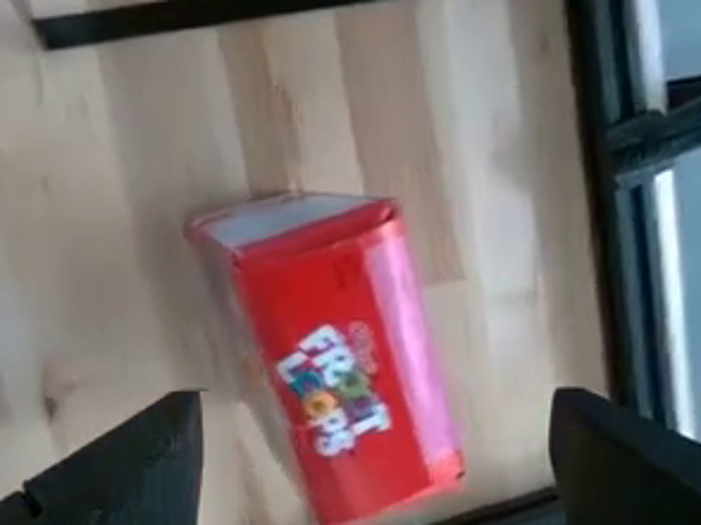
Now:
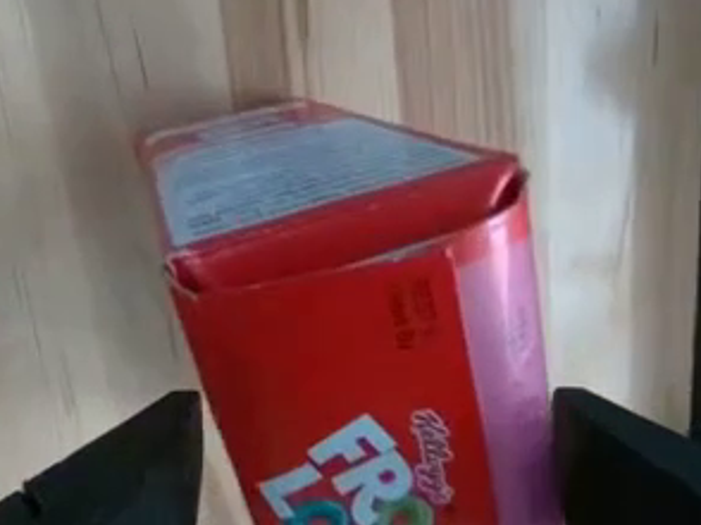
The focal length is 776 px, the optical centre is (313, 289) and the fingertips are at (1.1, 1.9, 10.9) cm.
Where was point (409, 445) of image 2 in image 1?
[351, 341]
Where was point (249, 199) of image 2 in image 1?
[259, 232]
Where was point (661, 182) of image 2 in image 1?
[559, 238]
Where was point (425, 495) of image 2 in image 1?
[362, 368]
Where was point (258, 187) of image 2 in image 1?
[270, 230]
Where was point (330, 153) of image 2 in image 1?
[304, 210]
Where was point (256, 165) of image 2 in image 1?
[268, 224]
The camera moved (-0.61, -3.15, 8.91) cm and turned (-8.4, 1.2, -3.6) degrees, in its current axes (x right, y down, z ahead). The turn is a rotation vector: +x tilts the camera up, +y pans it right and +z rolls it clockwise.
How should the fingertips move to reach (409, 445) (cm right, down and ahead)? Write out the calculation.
In image 1: (351, 341)
Lens distortion: small
With the camera's turn undone = (351, 341) rotated by (8.4, -1.2, 3.6) degrees = (335, 229)
Parallax in y = 229 - 445 = -216 px
Pixels from centre = 229 - 289 = -60 px
Depth = (focal length * move down - pixels from centre * move ahead) / parallax = (776 * (-3.15) - (-60) * 8.91) / (-216) = (-2444.4 - (-534.6)) / (-216) = -1909.8 / (-216) = 8.8 cm
Right of the camera = (x - centre x) * depth / focal length = (409 - 313) * 8.8 / 776 = 1.1 cm
Down from the camera = (y - centre y) * depth / focal length = (445 - 289) * 8.8 / 776 = 1.8 cm
From the fingertips = (right, down, depth) - fingertips = (1.1, 1.8, 8.8) - (1.1, 1.9, 10.9) = (0.0, -0.1, -2.1) cm
Is that point where the fingertips would close? yes
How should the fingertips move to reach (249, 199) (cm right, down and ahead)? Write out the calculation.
In image 1: (259, 232)
Lens distortion: small
With the camera's turn undone = (259, 232) rotated by (8.4, -1.2, 3.6) degrees = (249, 111)
Parallax in y = 111 - 199 = -88 px
Pixels from centre = 111 - 289 = -178 px
Depth = (focal length * move down - pixels from centre * move ahead) / parallax = (776 * (-3.15) - (-178) * 8.91) / (-88) = (-2444.4 - (-1585.98)) / (-88) = -858.42 / (-88) = 9.8 cm
Right of the camera = (x - centre x) * depth / focal length = (249 - 313) * 9.8 / 776 = -0.8 cm
Down from the camera = (y - centre y) * depth / focal length = (199 - 289) * 9.8 / 776 = -1.1 cm
From the fingertips = (right, down, depth) - fingertips = (-0.8, -1.1, 9.8) - (1.1, 1.9, 10.9) = (-1.9, -3.0, -1.1) cm
Is that point where the fingertips would close? no
